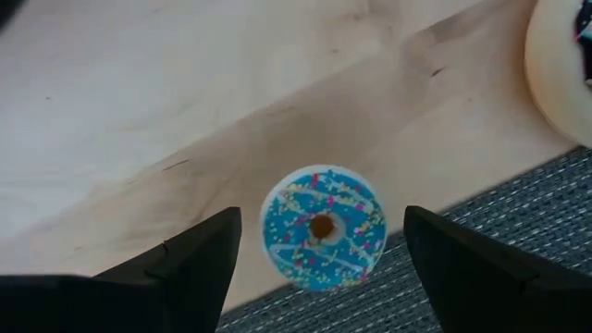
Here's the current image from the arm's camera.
- the small blue sprinkled donut range from camera (cm): 10.7
